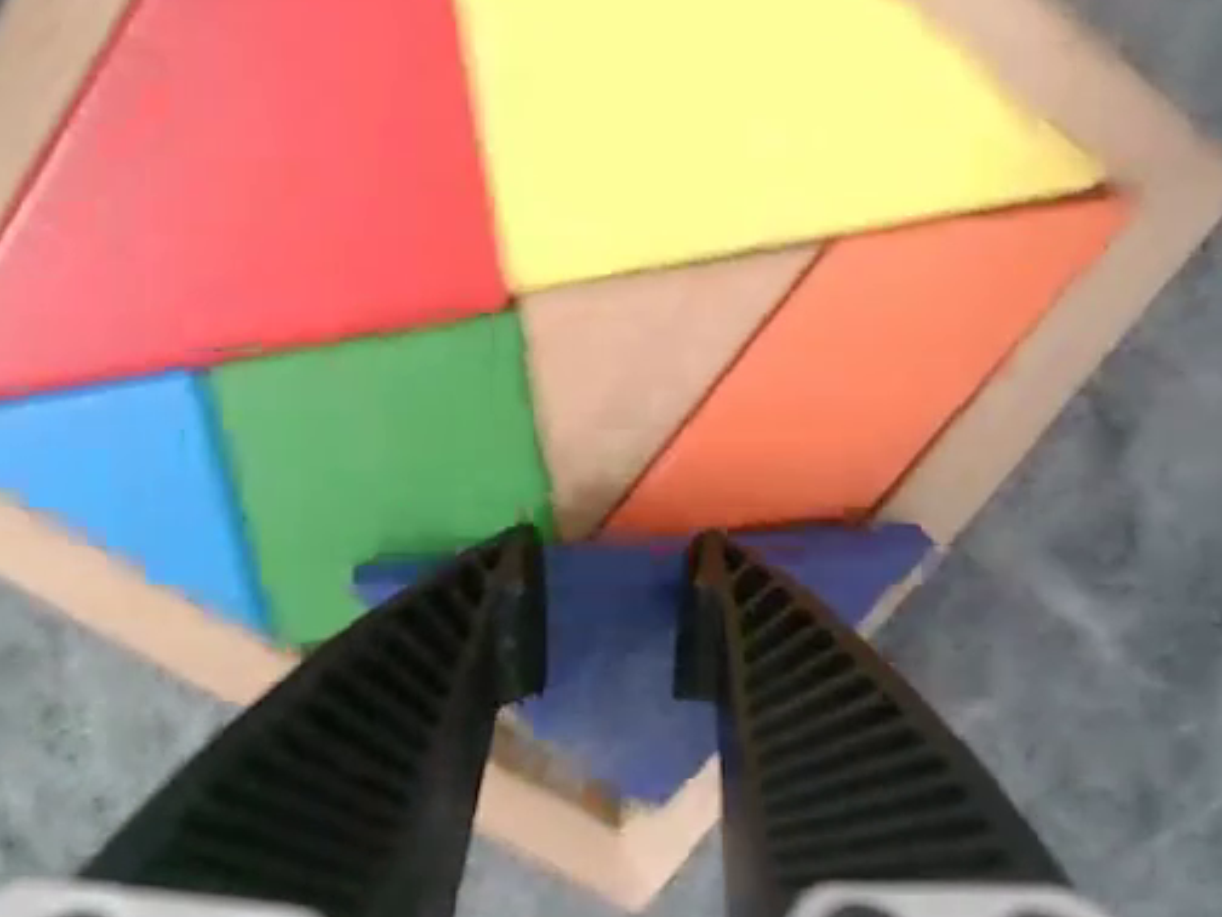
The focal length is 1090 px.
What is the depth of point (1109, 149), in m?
0.124
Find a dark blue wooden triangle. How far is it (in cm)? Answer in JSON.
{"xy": [612, 685], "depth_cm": 13.6}
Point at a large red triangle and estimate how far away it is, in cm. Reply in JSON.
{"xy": [250, 149], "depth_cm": 11.5}
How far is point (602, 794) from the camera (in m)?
0.146
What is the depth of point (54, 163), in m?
0.114
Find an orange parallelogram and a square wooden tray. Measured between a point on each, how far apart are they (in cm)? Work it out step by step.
Orange parallelogram: at (854, 379), depth ≈ 12.8 cm
Square wooden tray: at (18, 100), depth ≈ 11.5 cm
Difference in the image plane ≈ 9.5 cm
Depth difference = 12.8 − 11.5 = 1.3 cm
Straight-line distance = √(difference in the image plane² + depth difference²) = √(9.5² + 1.3²) = 9.6 cm
